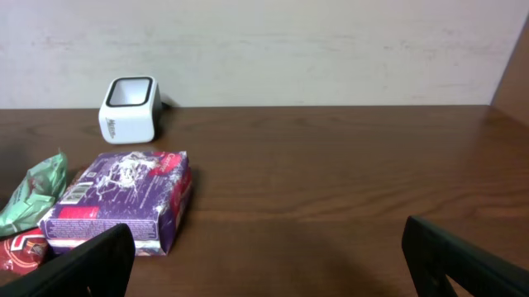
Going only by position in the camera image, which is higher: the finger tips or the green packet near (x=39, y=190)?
the green packet near (x=39, y=190)
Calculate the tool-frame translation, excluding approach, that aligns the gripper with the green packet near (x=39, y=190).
left: 264 millimeters / down: 105 millimeters
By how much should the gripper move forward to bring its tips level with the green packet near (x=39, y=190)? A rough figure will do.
190 millimeters
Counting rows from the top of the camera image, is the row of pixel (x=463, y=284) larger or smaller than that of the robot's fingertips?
larger
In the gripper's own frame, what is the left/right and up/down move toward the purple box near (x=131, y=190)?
left: 137 millimeters / down: 85 millimeters
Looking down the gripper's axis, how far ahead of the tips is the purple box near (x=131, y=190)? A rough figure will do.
161 millimeters
